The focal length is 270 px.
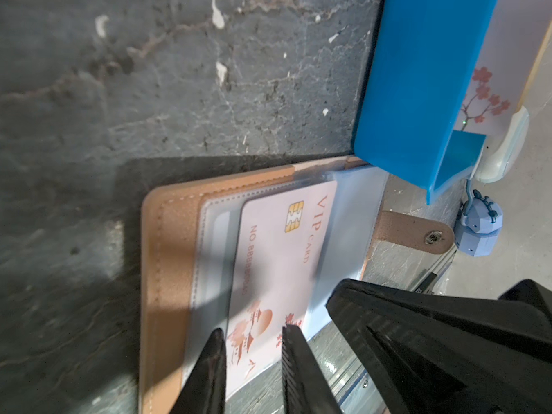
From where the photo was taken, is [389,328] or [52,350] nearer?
[52,350]

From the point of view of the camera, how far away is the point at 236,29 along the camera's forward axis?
71 millimetres

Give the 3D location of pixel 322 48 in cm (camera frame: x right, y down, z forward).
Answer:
(1.7, -5.5, 9.9)

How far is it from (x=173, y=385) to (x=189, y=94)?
89 mm

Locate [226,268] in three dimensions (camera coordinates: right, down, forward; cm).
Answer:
(-1.7, 1.8, 9.0)

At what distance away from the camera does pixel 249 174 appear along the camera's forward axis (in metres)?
0.09

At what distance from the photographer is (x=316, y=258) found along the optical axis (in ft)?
0.44

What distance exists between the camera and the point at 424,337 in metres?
0.11

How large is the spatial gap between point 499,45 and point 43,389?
17.9 cm

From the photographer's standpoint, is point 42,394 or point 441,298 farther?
point 441,298

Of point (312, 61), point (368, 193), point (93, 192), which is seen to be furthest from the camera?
point (368, 193)

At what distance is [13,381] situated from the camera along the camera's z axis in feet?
0.20

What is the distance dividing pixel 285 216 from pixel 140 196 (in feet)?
0.17

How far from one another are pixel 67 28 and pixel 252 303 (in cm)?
9.4

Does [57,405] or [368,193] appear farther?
[368,193]

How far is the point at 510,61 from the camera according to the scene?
0.354 ft

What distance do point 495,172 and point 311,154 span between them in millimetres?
394

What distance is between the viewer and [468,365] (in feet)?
0.33

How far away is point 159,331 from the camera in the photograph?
81 mm

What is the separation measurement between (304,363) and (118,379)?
5.7 centimetres

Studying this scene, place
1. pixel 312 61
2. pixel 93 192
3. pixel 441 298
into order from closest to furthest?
pixel 93 192
pixel 312 61
pixel 441 298

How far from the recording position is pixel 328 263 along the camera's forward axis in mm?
145

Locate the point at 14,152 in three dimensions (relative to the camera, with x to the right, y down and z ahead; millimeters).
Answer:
(-49, -9, 47)
